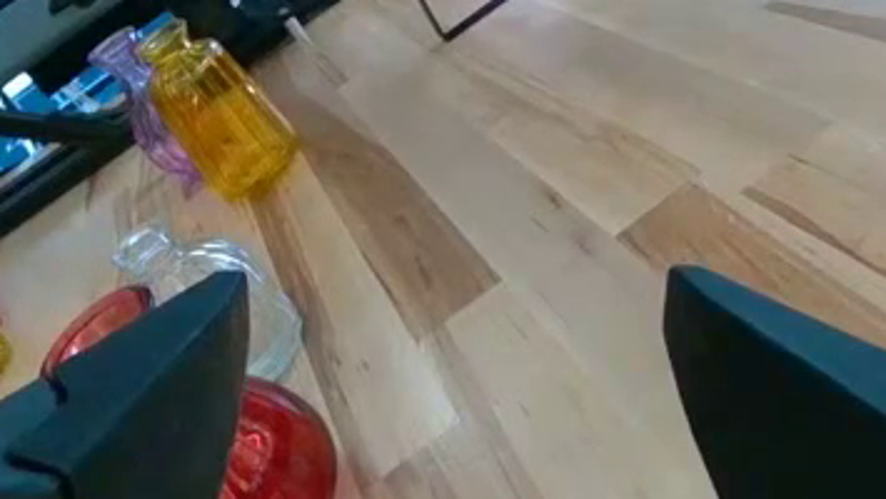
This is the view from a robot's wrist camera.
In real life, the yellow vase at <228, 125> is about 11.7 cm long.
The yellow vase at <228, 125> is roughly 5.7 cm across.
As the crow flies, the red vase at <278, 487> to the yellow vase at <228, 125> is 28.0 cm.
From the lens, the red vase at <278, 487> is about 26.6 cm away.
